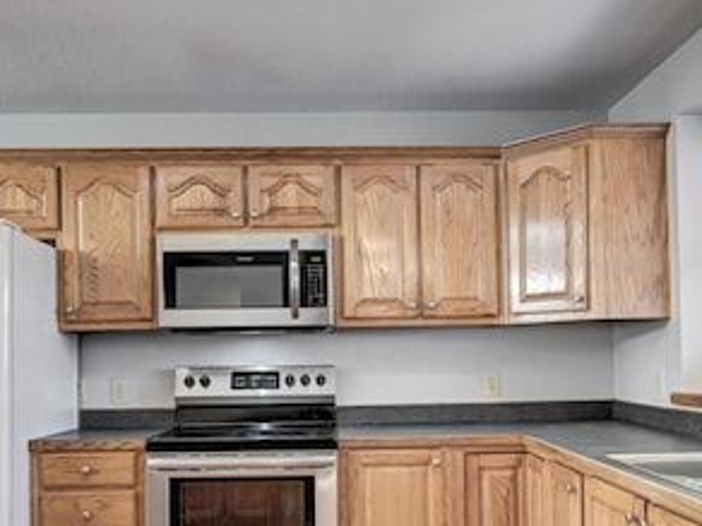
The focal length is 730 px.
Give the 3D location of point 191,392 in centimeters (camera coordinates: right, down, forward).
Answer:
(-75, 61, 338)

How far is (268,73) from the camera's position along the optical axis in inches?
125

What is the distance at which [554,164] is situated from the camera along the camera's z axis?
3119 millimetres

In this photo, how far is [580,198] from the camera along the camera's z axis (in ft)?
9.93

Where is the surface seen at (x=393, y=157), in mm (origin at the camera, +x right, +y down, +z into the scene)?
(189, -458, 3353)

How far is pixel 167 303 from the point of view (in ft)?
10.6

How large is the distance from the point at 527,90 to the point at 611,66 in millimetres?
388

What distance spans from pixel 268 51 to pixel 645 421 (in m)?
2.21

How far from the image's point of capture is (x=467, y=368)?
354 cm

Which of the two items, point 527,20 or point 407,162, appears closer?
point 527,20

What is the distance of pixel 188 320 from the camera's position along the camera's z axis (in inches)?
127

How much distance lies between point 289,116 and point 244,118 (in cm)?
22

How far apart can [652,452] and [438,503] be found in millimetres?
920

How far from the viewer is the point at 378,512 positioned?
286 centimetres

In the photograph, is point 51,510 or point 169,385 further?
point 169,385

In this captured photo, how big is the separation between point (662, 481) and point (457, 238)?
174cm

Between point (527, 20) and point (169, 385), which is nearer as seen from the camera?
point (527, 20)

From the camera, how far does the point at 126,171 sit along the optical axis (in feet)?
10.9

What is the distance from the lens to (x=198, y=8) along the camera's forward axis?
2599 millimetres

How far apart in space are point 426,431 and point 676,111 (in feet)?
5.33

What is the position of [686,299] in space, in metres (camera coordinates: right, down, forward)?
(1.31, 0.15, 2.86)
